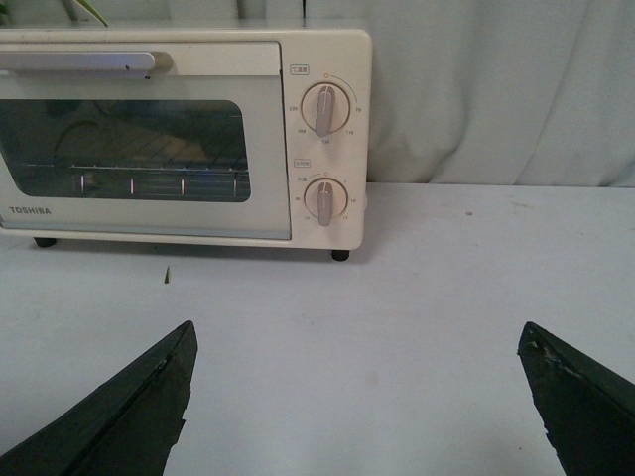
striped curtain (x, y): no striped curtain in view
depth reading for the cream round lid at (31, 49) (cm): not in view
pale curtain pixel: (496, 89)
